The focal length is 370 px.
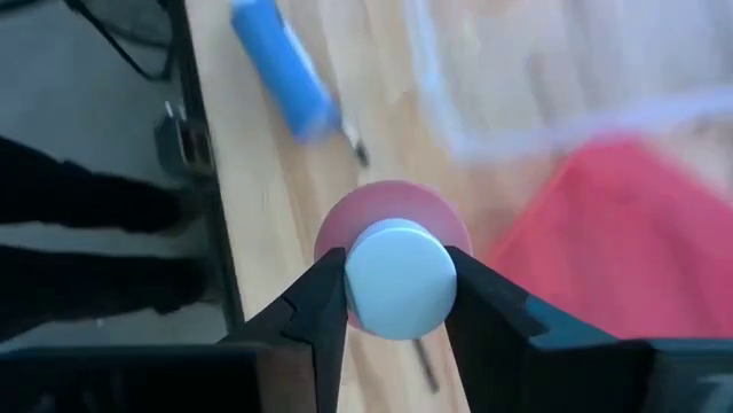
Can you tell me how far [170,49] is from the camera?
1.254 metres

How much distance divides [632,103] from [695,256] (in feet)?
0.465

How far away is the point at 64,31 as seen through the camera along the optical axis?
139.9cm

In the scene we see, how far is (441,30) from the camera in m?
0.361

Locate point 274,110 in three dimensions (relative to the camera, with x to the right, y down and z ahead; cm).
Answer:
(-9.2, -9.5, 38.0)

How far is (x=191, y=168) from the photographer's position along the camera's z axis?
33.8cm

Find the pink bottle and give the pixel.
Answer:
(394, 270)

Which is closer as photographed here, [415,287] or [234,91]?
[415,287]

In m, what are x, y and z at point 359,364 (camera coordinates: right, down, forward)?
(-0.005, 0.150, 0.349)

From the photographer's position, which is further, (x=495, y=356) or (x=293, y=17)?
(x=293, y=17)

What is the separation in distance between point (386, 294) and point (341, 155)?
0.286 metres

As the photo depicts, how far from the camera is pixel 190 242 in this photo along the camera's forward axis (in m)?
1.214

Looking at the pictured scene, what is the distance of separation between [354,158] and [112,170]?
4.217 ft

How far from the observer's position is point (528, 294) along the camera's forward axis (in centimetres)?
7.5

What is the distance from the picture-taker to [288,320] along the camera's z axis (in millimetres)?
65

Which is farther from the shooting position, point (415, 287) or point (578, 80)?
point (578, 80)

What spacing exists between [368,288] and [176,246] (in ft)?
4.228

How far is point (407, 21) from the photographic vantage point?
367mm
